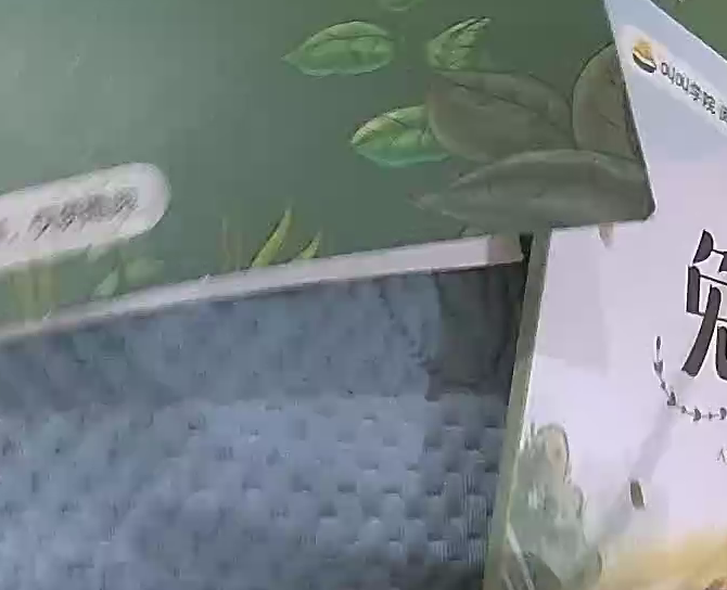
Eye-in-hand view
Input: distance from camera to the surface at column 549, row 482? In cm, please.
Output: 12.0cm
Input: Is it the surface at column 725, row 523 or the surface at column 178, row 13 that's closer to the camera?
Output: the surface at column 178, row 13
Input: In the actual world, the surface at column 607, row 403 is how far from the surface at column 725, row 523? In cm, please.
Output: 5.0cm
